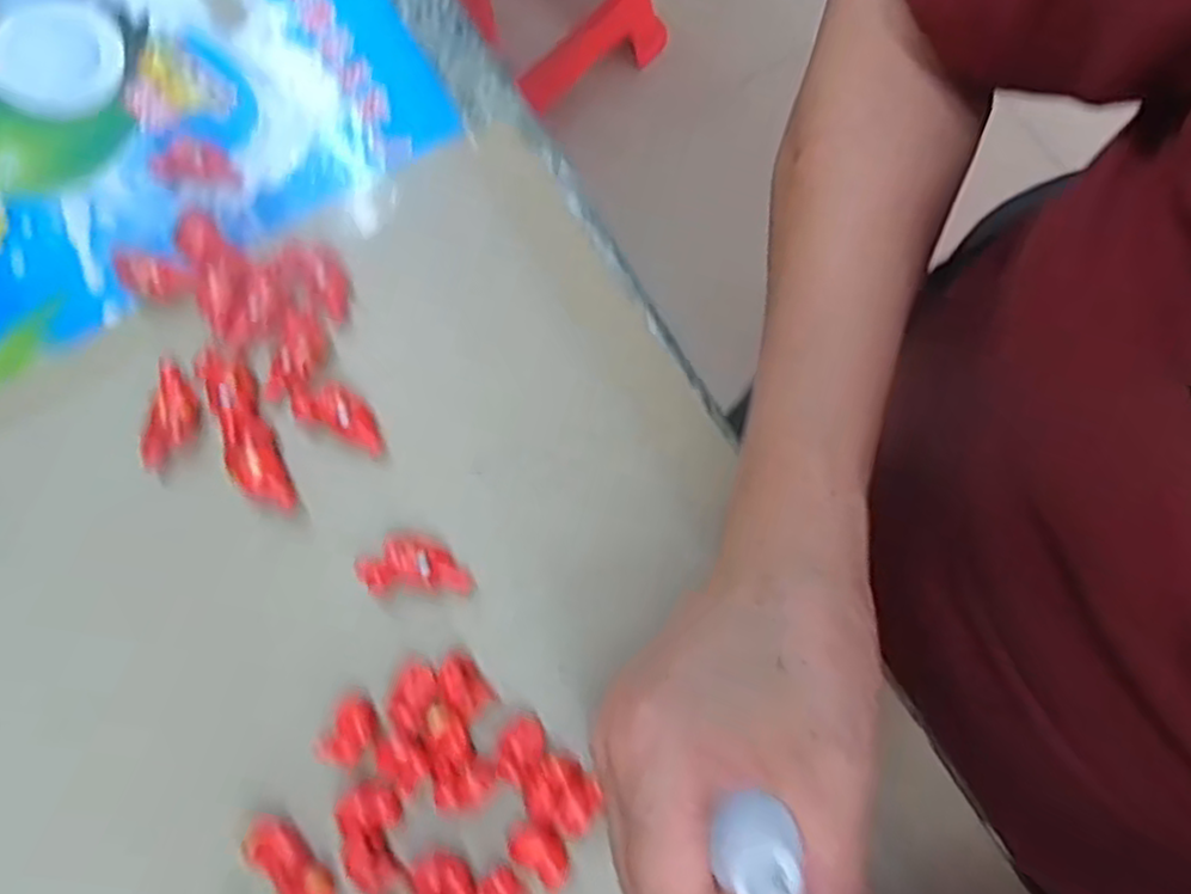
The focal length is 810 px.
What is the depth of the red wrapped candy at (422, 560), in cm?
28.1
